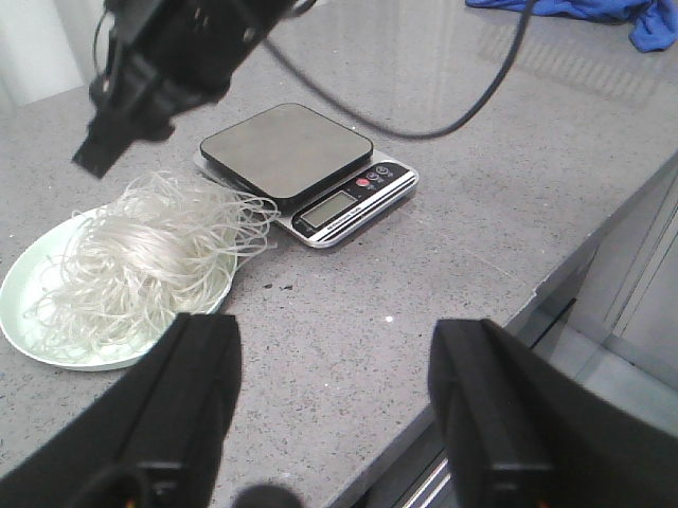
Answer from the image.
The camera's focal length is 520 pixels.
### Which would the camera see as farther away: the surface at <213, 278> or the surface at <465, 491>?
the surface at <213, 278>

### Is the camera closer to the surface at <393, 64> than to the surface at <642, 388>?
yes

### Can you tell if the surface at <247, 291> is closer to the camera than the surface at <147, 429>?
no

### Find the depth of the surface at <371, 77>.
about 29 in

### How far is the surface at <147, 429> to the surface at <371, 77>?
about 27 in

